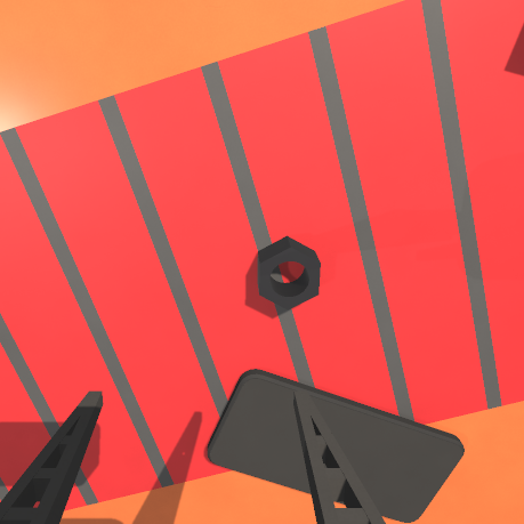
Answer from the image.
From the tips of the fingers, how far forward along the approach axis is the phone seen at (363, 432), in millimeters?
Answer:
Estimated 102 mm.
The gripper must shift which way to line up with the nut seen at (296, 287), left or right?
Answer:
I'm going with right.
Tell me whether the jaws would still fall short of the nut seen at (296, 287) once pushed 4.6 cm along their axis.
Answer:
Yes
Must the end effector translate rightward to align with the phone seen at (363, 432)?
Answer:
Yes
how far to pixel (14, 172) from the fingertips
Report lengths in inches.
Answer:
My estimate: 6.2 in.
